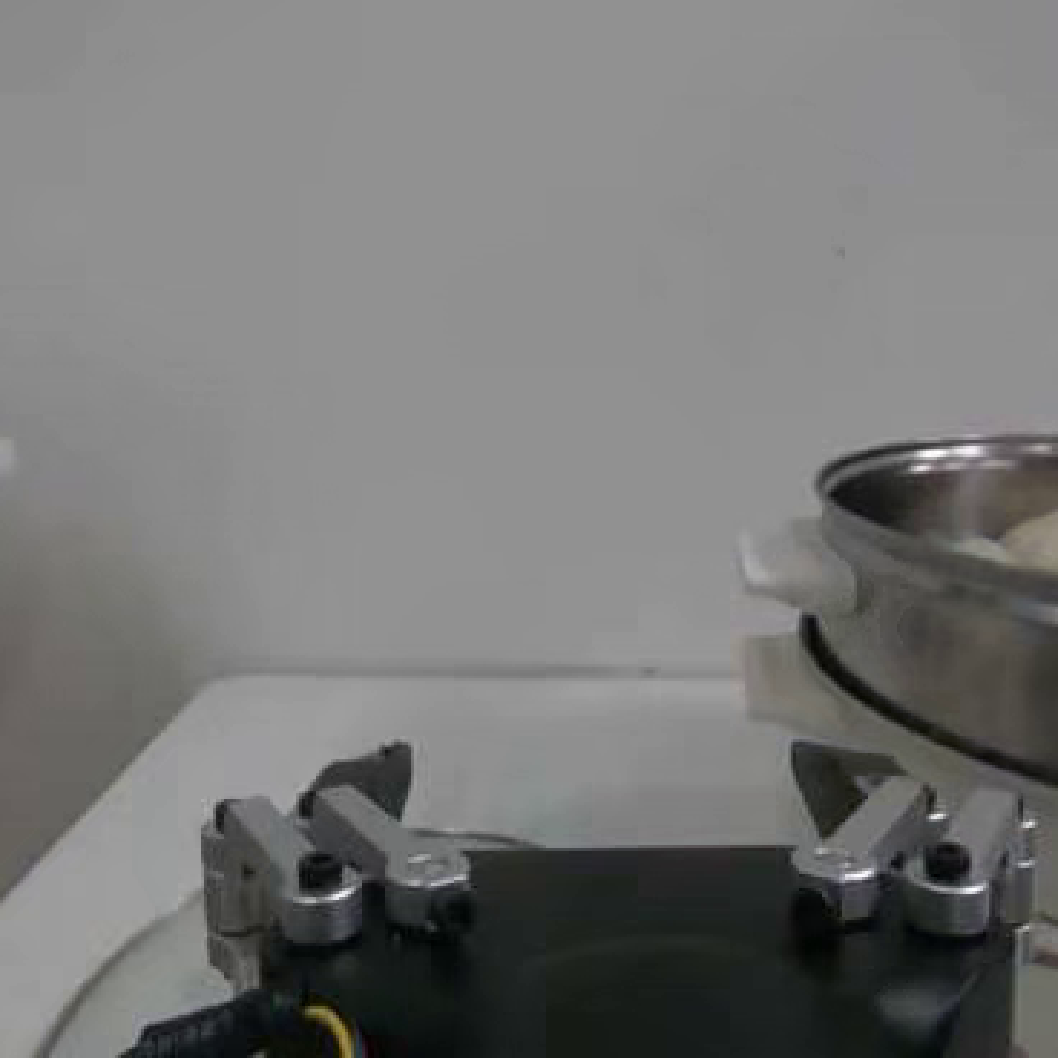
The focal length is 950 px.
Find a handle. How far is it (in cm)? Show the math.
Pixel: (792, 570)
Edge pixels: (740, 569), (852, 569)
Apparent span = 852 − 740 = 112 px
True span ≈ 4.6 cm
Depth = focal length × true span ÷ apparent span = 950 × 4.6 ÷ 112 = 39.0 cm
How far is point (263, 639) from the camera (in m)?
0.777
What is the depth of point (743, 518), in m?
0.727
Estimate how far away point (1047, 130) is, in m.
0.639
